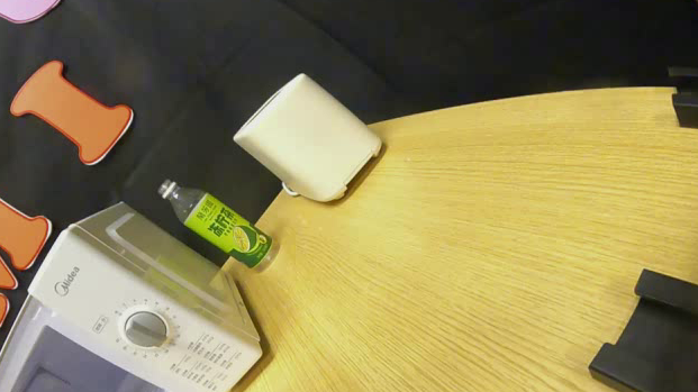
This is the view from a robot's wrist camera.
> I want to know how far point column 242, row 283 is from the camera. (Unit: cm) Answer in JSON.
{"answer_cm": 56.1}
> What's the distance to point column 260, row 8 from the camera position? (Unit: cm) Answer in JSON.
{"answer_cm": 82.0}
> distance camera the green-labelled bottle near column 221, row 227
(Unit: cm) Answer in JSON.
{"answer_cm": 50.0}
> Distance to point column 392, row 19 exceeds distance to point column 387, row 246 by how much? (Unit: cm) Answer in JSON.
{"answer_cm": 39.2}
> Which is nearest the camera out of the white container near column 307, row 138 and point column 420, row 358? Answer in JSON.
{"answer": "point column 420, row 358"}
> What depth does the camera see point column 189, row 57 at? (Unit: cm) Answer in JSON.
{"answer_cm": 75.8}
